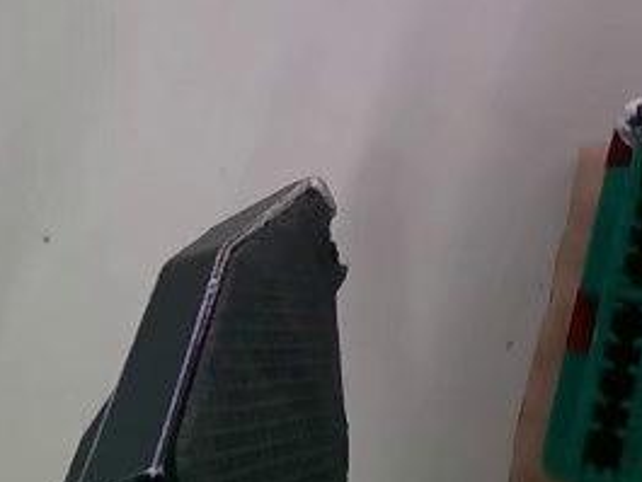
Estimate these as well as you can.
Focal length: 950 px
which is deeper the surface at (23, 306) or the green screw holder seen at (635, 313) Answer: It's the surface at (23, 306).
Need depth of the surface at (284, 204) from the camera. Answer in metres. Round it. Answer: The surface at (284, 204) sits about 0.11 metres away.
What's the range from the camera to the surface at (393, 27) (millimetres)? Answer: It's roughly 140 millimetres from the lens.
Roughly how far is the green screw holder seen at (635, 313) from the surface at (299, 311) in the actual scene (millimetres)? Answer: 37 millimetres or so.
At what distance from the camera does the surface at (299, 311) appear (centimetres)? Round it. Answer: Approximately 10 centimetres.
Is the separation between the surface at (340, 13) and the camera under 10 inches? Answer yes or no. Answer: Yes
